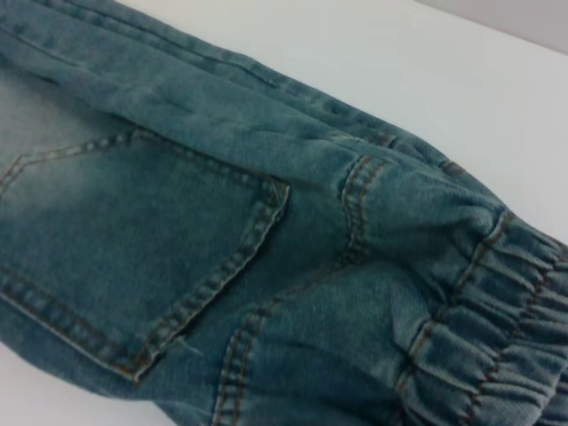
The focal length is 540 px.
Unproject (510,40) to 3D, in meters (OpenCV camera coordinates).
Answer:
(0.130, -0.102, 0.319)

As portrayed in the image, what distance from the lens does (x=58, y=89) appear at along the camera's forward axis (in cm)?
33.1

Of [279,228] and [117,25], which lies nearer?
[279,228]

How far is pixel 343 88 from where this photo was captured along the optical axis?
31.2 cm

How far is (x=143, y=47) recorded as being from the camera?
339 millimetres

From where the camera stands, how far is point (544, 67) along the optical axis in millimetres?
306

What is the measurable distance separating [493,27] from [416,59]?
0.175 feet

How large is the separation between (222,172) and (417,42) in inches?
5.74

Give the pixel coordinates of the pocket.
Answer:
[134, 249]

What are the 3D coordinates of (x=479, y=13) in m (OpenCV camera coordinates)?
(0.115, -0.121, 0.328)

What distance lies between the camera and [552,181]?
0.881 feet

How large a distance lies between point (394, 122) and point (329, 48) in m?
0.069

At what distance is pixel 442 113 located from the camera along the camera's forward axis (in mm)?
296

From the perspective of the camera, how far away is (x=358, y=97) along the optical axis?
0.307 meters

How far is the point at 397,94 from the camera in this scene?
0.306 meters

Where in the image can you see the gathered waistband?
(497, 329)

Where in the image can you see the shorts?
(223, 223)

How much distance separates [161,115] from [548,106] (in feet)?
0.695
